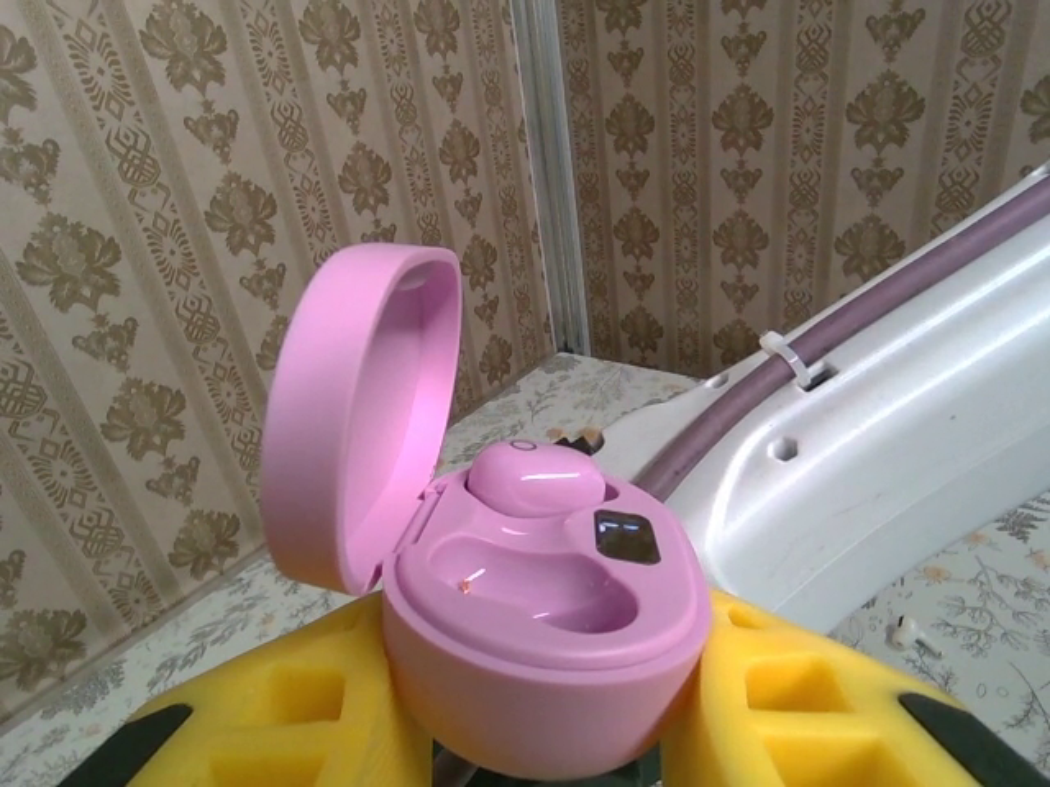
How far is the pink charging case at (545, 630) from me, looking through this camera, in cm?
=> 6.3cm
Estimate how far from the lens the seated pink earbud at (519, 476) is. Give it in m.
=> 0.092m
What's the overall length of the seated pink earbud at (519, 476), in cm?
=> 2.0cm
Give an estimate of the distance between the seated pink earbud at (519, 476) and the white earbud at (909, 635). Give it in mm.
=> 446mm
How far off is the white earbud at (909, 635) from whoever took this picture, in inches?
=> 16.7in
